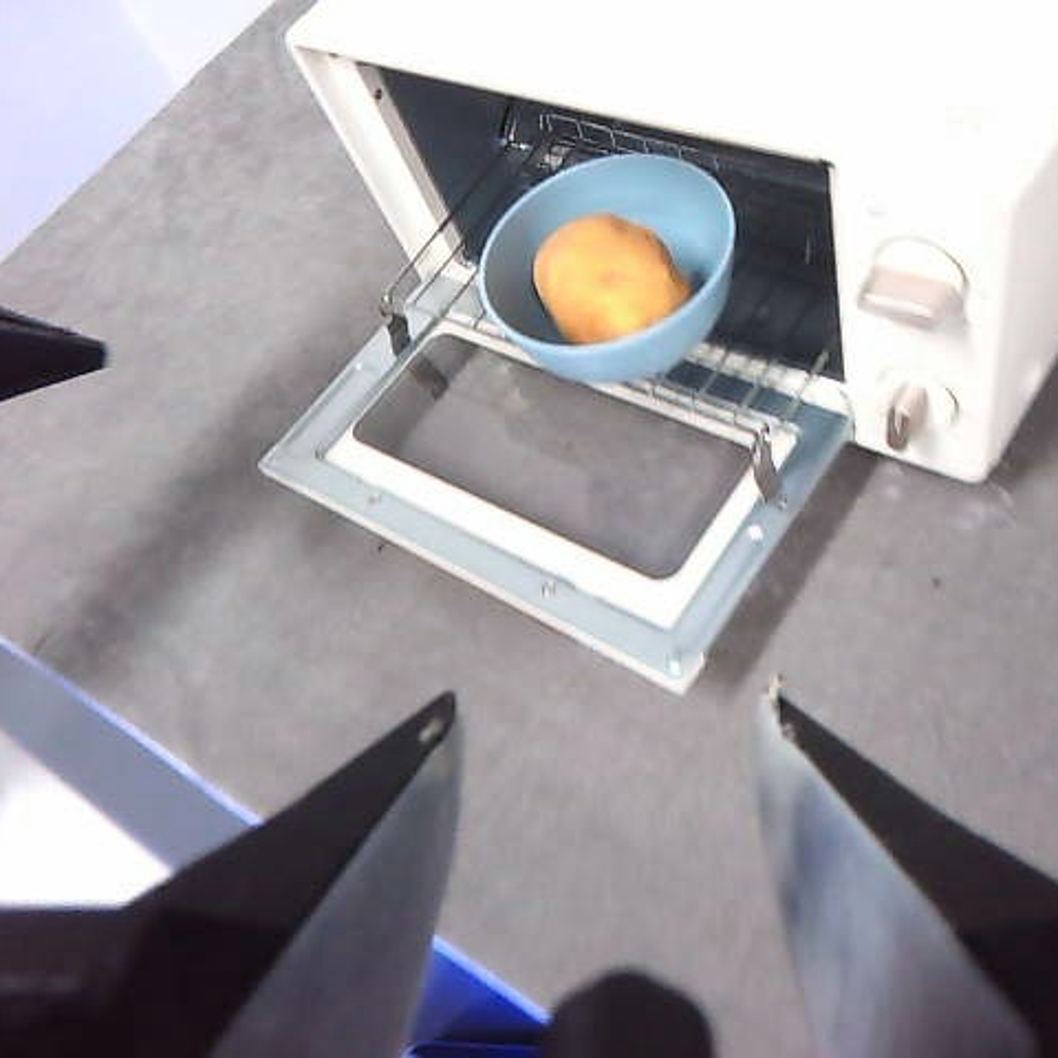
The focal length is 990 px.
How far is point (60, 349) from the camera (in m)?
0.42
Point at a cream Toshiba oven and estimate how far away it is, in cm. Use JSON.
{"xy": [933, 166], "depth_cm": 32.8}
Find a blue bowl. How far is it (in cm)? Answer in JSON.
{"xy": [660, 192], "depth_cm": 46.2}
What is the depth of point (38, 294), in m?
0.76
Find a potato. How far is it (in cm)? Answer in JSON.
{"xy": [609, 281], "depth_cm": 43.7}
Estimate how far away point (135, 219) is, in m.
0.78
